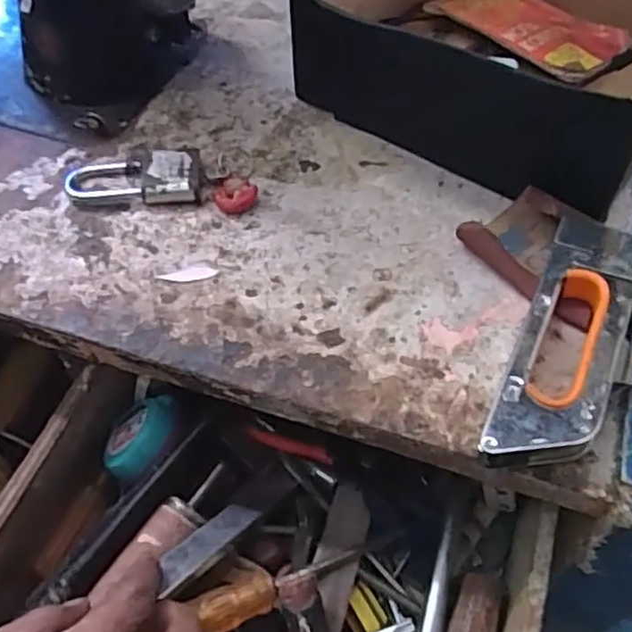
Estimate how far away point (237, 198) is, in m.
0.441
